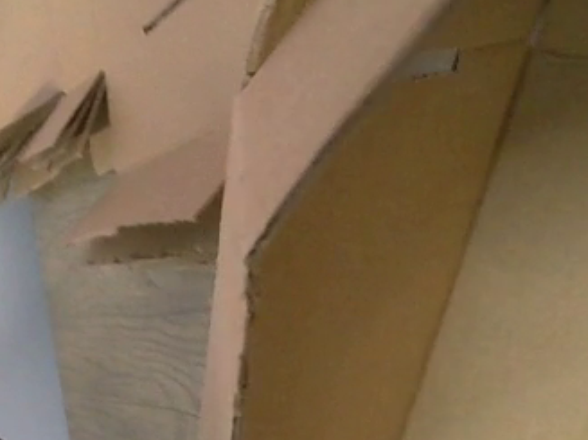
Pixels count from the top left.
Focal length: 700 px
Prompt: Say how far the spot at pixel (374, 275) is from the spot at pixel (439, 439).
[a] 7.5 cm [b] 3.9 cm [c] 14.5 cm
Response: [a] 7.5 cm

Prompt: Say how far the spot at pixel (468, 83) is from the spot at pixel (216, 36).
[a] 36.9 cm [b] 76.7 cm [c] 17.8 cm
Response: [c] 17.8 cm

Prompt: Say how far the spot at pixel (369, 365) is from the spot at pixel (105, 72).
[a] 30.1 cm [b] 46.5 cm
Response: [a] 30.1 cm

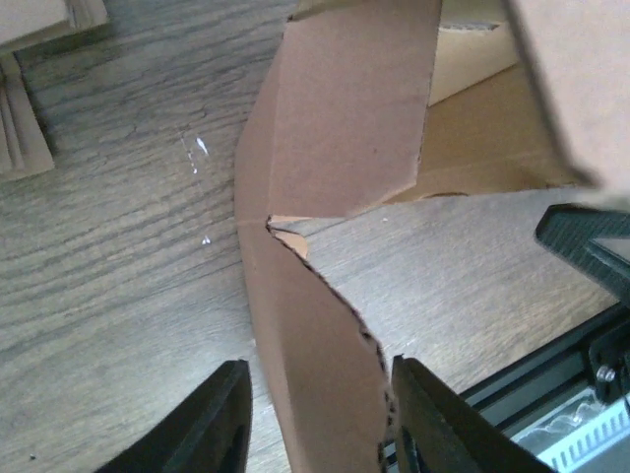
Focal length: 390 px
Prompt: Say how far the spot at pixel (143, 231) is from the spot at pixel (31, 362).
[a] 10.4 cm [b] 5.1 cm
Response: [a] 10.4 cm

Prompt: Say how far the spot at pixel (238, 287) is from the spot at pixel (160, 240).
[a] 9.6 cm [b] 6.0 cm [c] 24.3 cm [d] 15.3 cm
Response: [b] 6.0 cm

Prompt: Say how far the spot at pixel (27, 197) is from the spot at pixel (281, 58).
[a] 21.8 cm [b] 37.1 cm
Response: [a] 21.8 cm

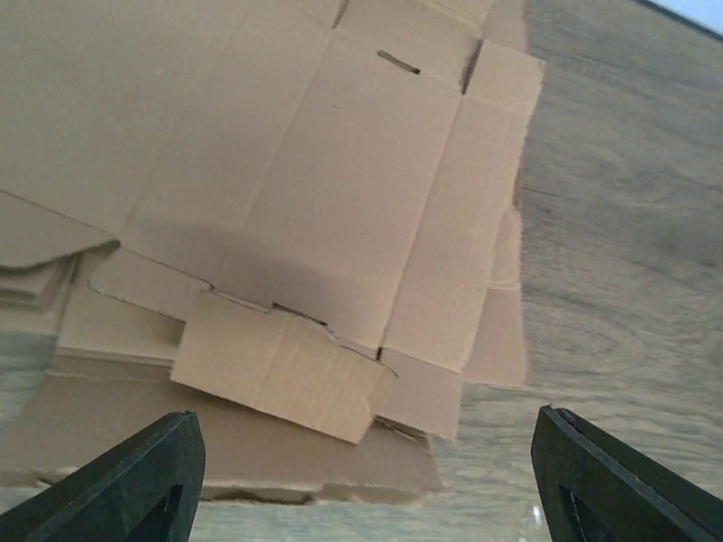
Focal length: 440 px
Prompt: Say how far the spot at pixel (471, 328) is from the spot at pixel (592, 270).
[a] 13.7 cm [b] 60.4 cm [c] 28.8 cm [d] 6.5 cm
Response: [a] 13.7 cm

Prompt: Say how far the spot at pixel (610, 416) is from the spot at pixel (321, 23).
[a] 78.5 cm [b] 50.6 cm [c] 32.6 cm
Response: [c] 32.6 cm

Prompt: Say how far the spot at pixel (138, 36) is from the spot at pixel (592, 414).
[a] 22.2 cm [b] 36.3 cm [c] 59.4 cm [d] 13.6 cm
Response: [b] 36.3 cm

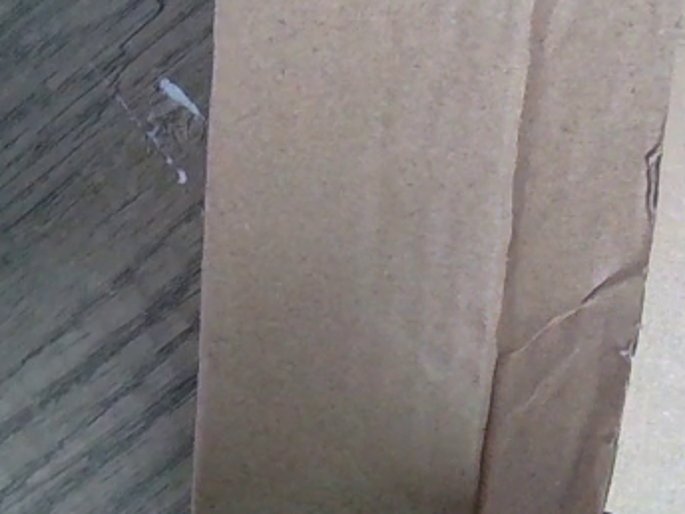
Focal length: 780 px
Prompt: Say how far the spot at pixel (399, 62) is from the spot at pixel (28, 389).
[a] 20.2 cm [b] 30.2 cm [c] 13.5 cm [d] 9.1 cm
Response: [c] 13.5 cm

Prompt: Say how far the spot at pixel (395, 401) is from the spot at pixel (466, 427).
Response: 0.8 cm

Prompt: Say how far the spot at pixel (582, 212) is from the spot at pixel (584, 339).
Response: 1.4 cm

